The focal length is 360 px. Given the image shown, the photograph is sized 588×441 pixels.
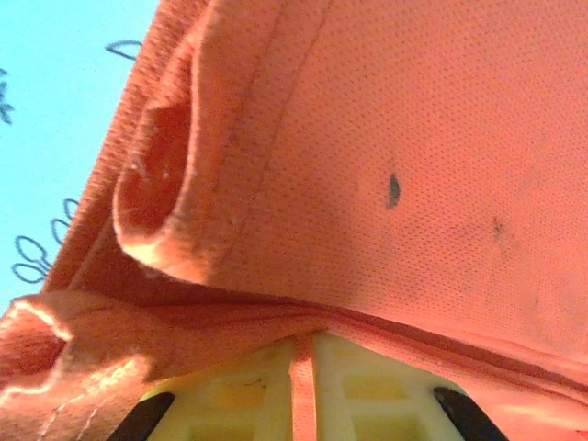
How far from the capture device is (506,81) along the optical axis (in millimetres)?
84

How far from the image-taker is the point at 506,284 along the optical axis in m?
0.107

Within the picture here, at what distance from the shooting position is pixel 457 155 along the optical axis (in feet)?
0.282

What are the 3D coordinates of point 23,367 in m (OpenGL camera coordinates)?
(-0.047, -0.025, -0.060)

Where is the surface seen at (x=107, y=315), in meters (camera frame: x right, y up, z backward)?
(-0.032, -0.016, -0.061)

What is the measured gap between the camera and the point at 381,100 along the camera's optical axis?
0.075 m

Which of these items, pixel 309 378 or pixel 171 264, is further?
pixel 309 378

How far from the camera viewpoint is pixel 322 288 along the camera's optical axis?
0.268 feet

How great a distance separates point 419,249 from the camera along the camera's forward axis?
89 mm

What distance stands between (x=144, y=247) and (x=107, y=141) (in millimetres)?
18

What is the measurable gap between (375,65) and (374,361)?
2.39 inches

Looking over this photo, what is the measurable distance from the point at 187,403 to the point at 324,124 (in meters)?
0.057

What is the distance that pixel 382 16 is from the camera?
0.226ft

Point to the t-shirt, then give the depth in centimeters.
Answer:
[385, 166], 8.0 centimeters

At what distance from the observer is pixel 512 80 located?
0.276 ft

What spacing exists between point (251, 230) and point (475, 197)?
5.9 cm

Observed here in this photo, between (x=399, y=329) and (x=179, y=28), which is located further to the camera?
(x=399, y=329)
